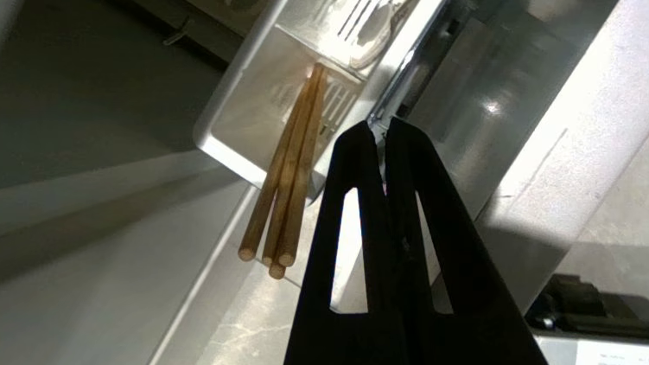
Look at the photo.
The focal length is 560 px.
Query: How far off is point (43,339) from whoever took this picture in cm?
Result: 25.9 centimetres
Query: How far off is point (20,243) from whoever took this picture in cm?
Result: 21.0 centimetres
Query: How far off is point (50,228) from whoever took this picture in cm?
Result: 22.6 centimetres
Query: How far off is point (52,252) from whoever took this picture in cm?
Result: 23.4 centimetres
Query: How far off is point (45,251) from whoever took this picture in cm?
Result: 22.8 centimetres
